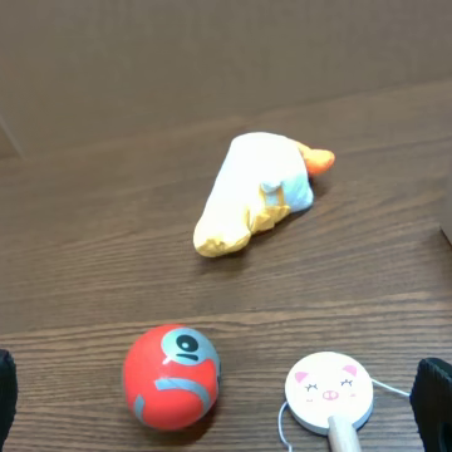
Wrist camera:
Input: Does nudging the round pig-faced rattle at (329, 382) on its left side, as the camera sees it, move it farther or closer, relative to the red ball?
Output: farther
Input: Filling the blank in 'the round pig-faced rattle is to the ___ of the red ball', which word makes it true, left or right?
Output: right
